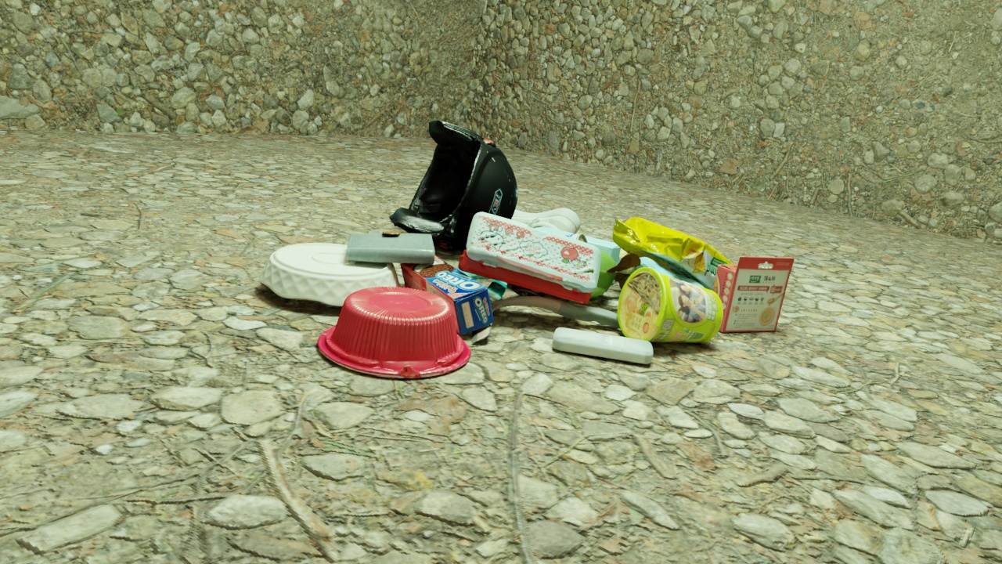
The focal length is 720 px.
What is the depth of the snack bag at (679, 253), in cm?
128.2
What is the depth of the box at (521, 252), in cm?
105.6
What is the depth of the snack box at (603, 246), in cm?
136.5
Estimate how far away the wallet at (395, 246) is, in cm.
110.4
